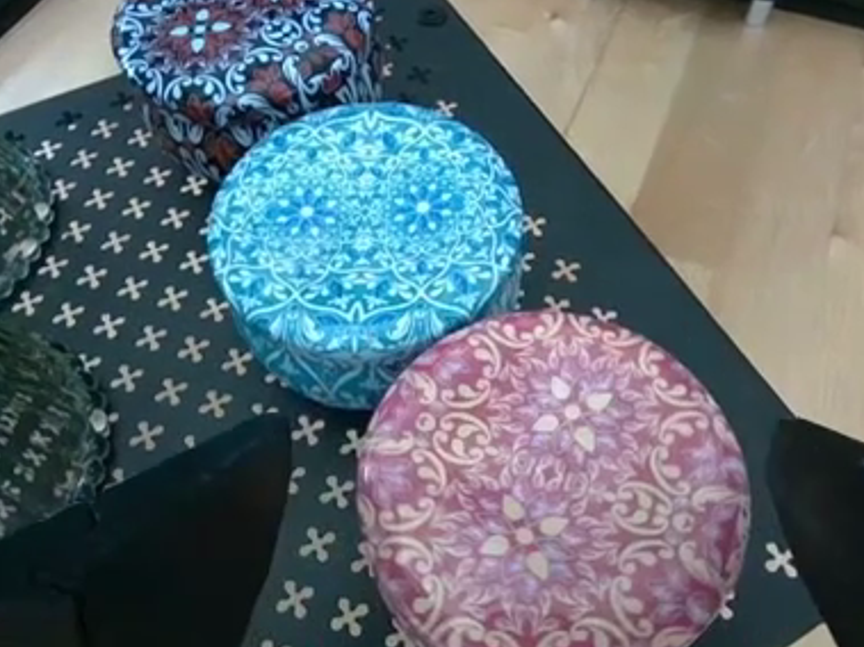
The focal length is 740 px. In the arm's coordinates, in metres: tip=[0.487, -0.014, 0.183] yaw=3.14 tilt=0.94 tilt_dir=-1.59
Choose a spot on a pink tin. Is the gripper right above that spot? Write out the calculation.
Pink tin: at (555, 500)
Going straight down, the gripper lands at: (520, 471)
Gap right in the picture ≈ 0.005 m
Gap up in the picture ≈ -0.004 m
Picture right, in the arm's axes = (cos(yaw), sin(yaw)) = (cos(3.14), sin(3.14)) = (-1.000, 0.002)
Picture up, in the arm's axes = (-sin(yaw), cos(yaw)) = (-0.002, -1.000)
Move = gap right * picture right + gap up * picture up = 0.005 * (-1.000, 0.002) + (-0.004) * (-0.002, -1.000) = (-0.005, 0.004) m
Target = tip + move = (0.487, -0.014) + (-0.005, 0.004) = (0.482, -0.010) m
Length of the move = sqrt((-0.005)^2 + 0.004^2) = 0.006 m
Lined up (within 0.02 m)? 0.006 < 0.02, so yes
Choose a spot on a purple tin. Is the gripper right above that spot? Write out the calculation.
Purple tin: at (247, 28)
Going straight down, the gripper lands at: (520, 471)
Gap right in the picture ≈ -0.058 m
Gap up in the picture ≈ 0.104 m
Picture right, in the arm's axes = (cos(yaw), sin(yaw)) = (cos(3.14), sin(3.14)) = (-1.000, 0.002)
Picture up, in the arm's axes = (-sin(yaw), cos(yaw)) = (-0.002, -1.000)
Move = gap right * picture right + gap up * picture up = -0.058 * (-1.000, 0.002) + 0.104 * (-0.002, -1.000) = (0.058, -0.104) m
Target = tip + move = (0.487, -0.014) + (0.058, -0.104) = (0.545, -0.118) m
Length of the move = sqrt(0.058^2 + (-0.104)^2) = 0.119 m
Lined up (within 0.02 m)? 0.119 >= 0.02, so no
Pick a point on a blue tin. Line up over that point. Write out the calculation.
Blue tin: at (365, 240)
Going straight down, the gripper lands at: (520, 471)
Gap right in the picture ≈ -0.028 m
Gap up in the picture ≈ 0.048 m
Picture right, in the arm's axes = (cos(yaw), sin(yaw)) = (cos(3.14), sin(3.14)) = (-1.000, 0.002)
Picture up, in the arm's axes = (-sin(yaw), cos(yaw)) = (-0.002, -1.000)
Move = gap right * picture right + gap up * picture up = -0.028 * (-1.000, 0.002) + 0.048 * (-0.002, -1.000) = (0.028, -0.048) m
Target = tip + move = (0.487, -0.014) + (0.028, -0.048) = (0.515, -0.062) m
Length of the move = sqrt(0.028^2 + (-0.048)^2) = 0.056 m
Lined up already (within 0.02 m)? 0.056 >= 0.02, so no
